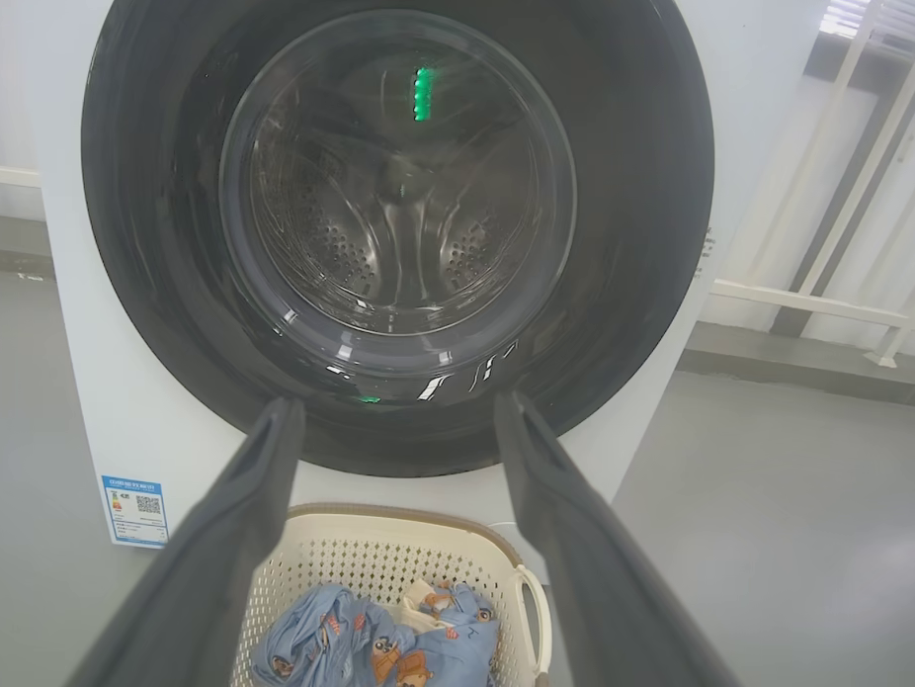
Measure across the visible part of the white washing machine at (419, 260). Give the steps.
Physical size ~ 60.9 cm
Endpoints: (54, 260), (718, 260)
Apparent size = 718 - 54 = 664 px
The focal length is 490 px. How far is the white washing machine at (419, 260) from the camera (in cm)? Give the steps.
Depth = focal length * physical size / apparent size = 490 * 60.9 / 664 = 44.9 cm
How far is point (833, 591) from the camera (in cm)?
74.1
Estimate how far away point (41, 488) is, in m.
0.69
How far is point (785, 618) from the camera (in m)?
0.69
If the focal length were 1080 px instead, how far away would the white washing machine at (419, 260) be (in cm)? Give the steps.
Depth = focal length * physical size / apparent size = 1080 * 60.9 / 664 = 99.1 cm
